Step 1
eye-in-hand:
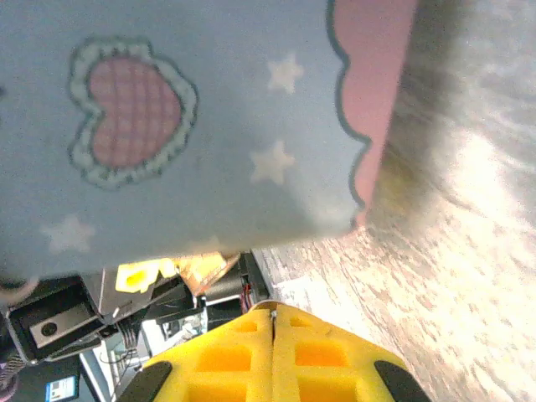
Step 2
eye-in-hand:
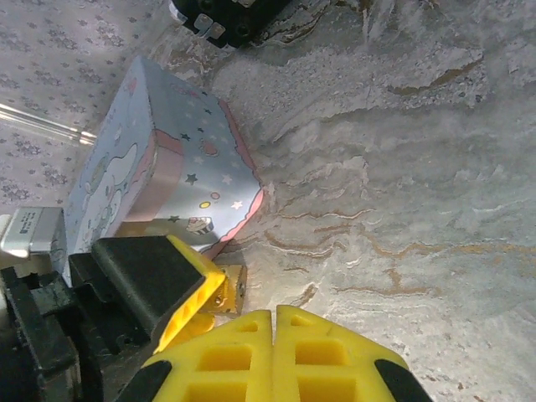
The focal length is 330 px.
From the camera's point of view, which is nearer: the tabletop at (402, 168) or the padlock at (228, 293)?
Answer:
the tabletop
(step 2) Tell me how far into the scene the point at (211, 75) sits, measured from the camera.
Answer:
about 31.0 cm
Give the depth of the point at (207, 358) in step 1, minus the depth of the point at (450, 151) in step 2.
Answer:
-5.8 cm
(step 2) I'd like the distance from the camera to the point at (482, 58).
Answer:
about 12.7 cm
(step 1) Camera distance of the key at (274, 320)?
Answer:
about 8.3 cm
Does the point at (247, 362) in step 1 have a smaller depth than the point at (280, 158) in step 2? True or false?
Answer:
true
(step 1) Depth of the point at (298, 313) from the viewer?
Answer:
about 8.6 cm
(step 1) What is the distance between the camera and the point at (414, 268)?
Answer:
about 7.3 cm
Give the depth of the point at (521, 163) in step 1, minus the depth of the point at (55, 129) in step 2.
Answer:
-73.8 cm
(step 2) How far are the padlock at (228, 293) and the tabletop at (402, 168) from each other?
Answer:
about 11.9 cm
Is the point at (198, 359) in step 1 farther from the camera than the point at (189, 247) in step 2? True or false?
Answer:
false
